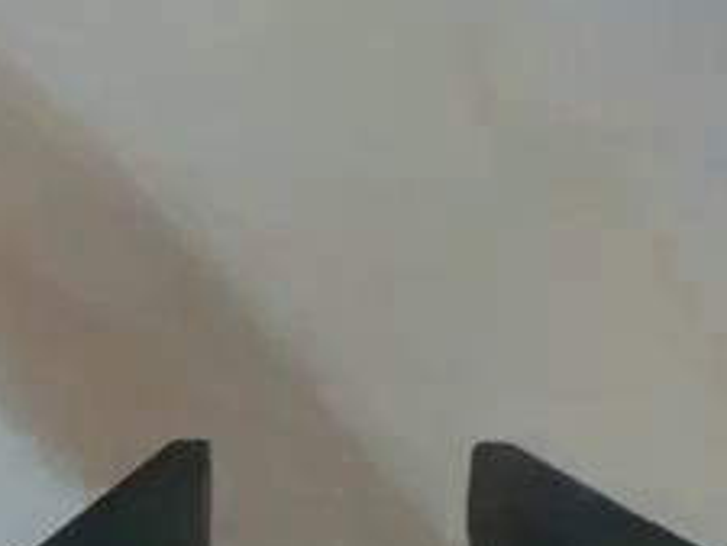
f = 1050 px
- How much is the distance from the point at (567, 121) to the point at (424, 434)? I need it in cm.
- 4.9 cm
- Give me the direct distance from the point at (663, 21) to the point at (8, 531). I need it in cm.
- 12.1 cm
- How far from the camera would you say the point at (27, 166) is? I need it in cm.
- 14.8 cm
